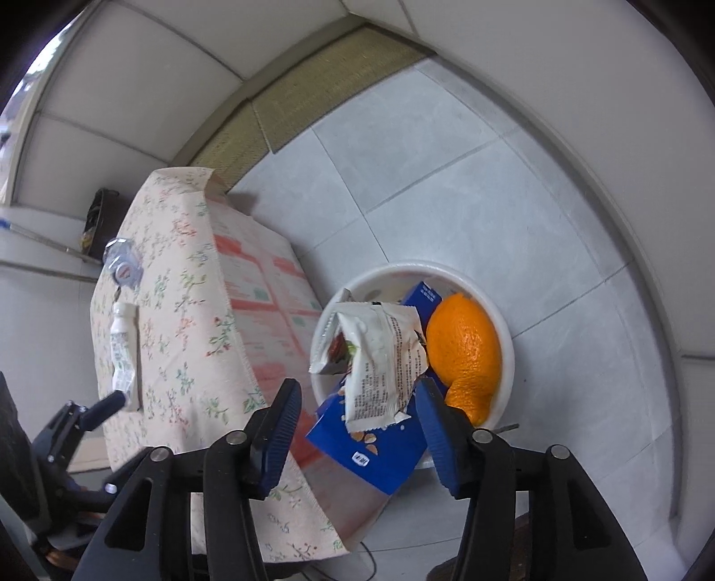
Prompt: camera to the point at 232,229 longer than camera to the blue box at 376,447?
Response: Yes

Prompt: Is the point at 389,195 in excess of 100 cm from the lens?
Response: No

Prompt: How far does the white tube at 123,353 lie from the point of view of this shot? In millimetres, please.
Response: 283 mm

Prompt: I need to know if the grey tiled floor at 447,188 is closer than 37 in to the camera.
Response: Yes

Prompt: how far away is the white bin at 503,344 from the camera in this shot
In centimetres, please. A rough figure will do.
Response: 19 cm

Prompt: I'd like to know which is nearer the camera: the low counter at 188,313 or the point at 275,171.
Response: The low counter at 188,313

